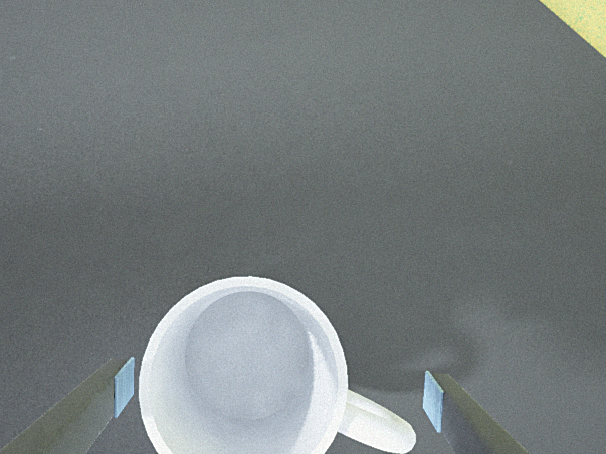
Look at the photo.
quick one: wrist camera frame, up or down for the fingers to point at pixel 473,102 up
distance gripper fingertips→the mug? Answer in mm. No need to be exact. 67
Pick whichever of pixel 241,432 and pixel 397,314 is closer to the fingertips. pixel 241,432
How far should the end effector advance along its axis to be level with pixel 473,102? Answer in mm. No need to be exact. 113
